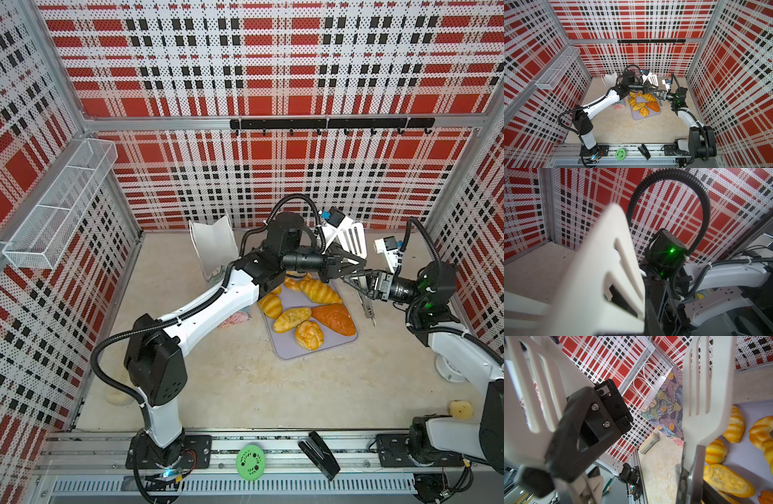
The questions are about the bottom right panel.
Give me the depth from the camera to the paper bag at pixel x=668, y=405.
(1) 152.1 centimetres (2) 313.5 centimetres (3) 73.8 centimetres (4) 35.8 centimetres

(4)

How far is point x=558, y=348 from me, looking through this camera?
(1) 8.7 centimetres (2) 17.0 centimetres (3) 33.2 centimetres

(1)

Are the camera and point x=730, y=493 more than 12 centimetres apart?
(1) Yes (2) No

(1)

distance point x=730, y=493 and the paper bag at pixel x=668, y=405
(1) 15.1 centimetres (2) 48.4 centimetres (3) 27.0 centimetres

(3)

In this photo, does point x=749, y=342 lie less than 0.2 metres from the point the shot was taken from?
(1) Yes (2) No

(2)

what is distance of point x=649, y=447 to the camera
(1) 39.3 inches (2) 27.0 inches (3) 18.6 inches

(2)

